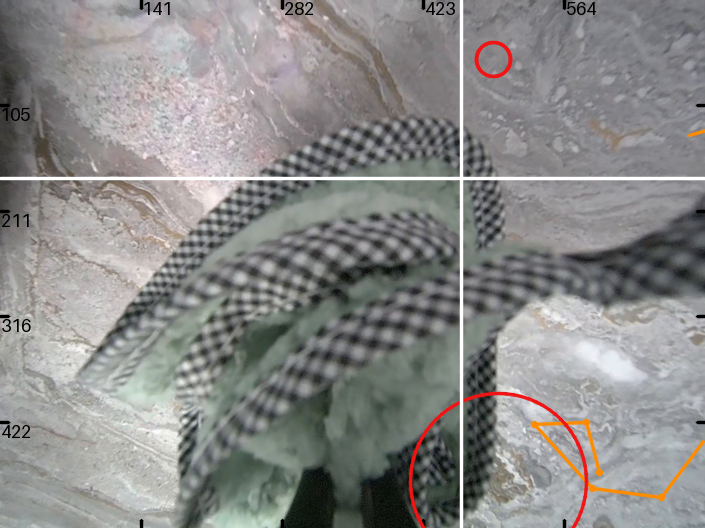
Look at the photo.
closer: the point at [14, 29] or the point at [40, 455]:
The point at [14, 29].
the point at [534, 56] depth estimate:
10.7 centimetres.
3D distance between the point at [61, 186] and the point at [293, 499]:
18.5 centimetres.
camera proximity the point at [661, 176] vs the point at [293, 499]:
The point at [293, 499].
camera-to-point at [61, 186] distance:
15.1 centimetres.
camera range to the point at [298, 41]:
11.6 centimetres.
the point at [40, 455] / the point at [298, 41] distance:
32.0 centimetres.
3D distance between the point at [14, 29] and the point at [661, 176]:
28.0 centimetres.
